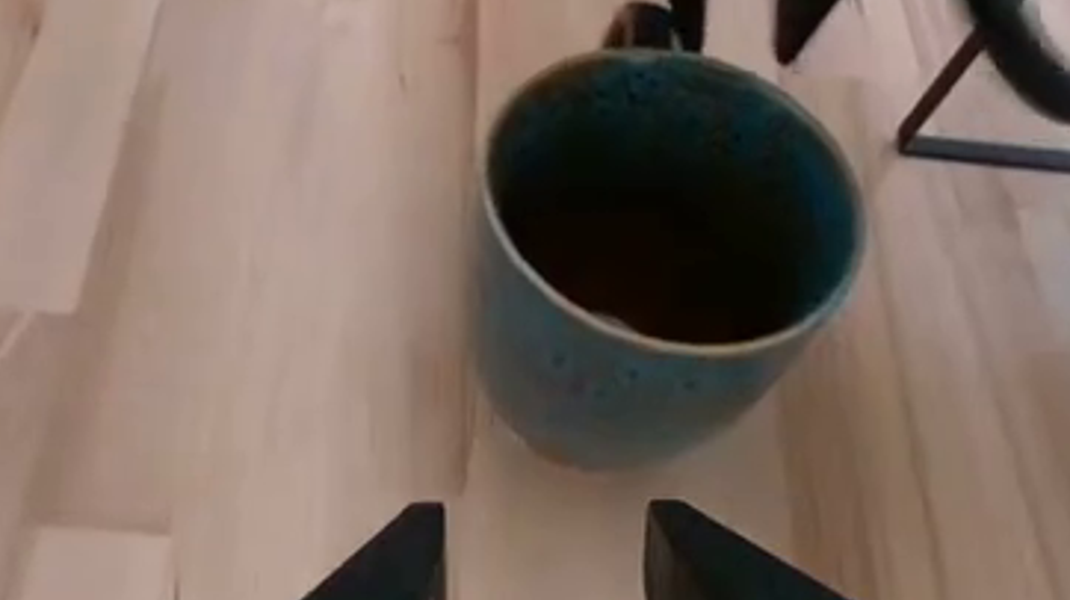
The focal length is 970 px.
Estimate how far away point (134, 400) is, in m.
0.322
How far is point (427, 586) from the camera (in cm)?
8.3
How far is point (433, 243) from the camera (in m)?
0.366
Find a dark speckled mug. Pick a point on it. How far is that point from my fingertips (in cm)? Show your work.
Where the fingertips would meet: at (559, 537), depth ~ 10.9 cm
Dark speckled mug: at (672, 232), depth ~ 31.5 cm
Forward = object depth - fingertip depth = 31.5 - 10.9 = 20.6 cm
Right of the fingertips ~ 5.7 cm
Down from the fingertips ~ -6.5 cm
Straight-line distance = sqrt(forward**2 + right**2 + down**2) = sqrt(20.6**2 + 5.7**2 + (-6.5)**2) = 22.3 cm
